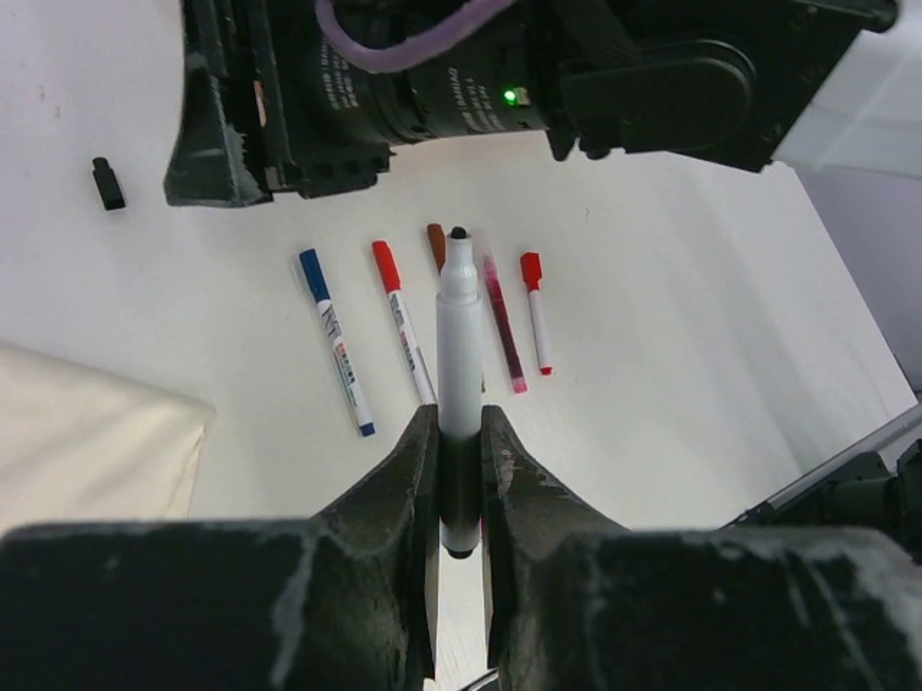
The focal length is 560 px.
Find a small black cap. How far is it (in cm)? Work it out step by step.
Position in the image: (110, 193)
Endpoints: (98, 157), (116, 209)
Span in the image = √((116 - 98)² + (209 - 157)²) = 55 px
Actual span ≈ 3.7 cm
Depth = focal length × actual span / span in the image = 560 × 3.7 / 55 = 37.7 cm
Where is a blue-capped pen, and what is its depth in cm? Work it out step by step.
Position in the image: (309, 259)
Endpoints: (307, 252), (368, 435)
Span in the image = √((368 - 307)² + (435 - 252)²) = 193 px
Actual span ≈ 13.6 cm
Depth = focal length × actual span / span in the image = 560 × 13.6 / 193 = 39.5 cm
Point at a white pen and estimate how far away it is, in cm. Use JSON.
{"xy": [458, 305], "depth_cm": 10.4}
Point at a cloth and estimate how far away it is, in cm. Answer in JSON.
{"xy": [97, 446], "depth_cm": 30.6}
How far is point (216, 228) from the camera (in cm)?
38.7
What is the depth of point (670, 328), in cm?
53.0
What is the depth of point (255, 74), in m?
0.227
